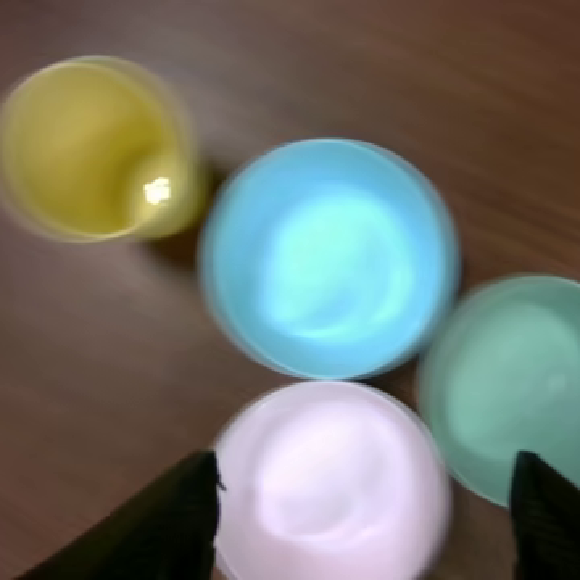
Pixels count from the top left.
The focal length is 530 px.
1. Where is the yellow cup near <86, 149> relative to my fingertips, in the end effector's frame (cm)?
Left 14 centimetres; up 2 centimetres; forward 19 centimetres.
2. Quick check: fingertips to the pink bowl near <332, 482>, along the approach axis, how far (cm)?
15 centimetres.
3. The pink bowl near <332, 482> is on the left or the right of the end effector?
Left.
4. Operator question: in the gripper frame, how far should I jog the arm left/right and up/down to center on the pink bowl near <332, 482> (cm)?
Left 2 centimetres; down 16 centimetres.
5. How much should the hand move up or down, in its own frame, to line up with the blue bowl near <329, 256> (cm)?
Down 4 centimetres.
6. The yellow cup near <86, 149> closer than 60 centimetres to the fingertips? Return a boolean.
True
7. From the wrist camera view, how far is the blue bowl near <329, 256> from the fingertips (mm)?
217 millimetres.
